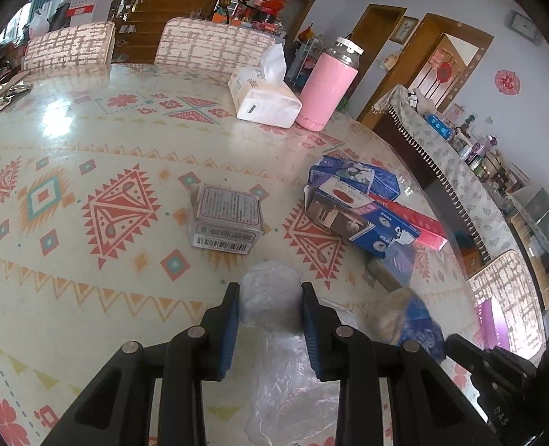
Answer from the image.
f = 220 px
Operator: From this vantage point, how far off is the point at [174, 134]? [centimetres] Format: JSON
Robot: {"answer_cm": 23.9}
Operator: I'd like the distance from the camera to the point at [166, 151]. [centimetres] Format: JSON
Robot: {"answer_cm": 21.7}
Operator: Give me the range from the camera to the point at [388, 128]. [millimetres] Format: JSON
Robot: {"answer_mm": 1400}
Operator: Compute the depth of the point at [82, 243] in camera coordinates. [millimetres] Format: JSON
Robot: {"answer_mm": 123}
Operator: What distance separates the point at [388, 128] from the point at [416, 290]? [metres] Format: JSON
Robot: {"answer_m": 1.559}
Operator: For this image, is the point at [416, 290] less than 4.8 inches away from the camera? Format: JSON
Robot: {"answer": false}
